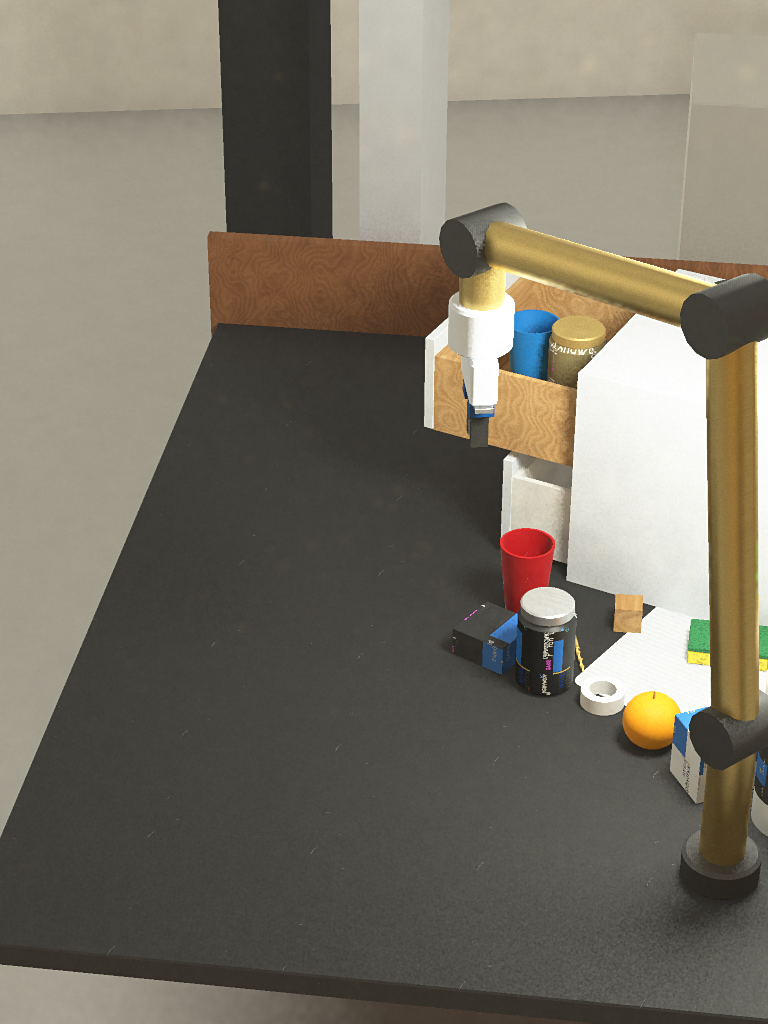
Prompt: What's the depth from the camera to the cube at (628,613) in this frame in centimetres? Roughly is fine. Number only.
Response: 273

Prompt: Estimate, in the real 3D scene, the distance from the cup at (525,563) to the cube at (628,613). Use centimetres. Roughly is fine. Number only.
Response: 14

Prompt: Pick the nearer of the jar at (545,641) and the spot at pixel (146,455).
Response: jar at (545,641)

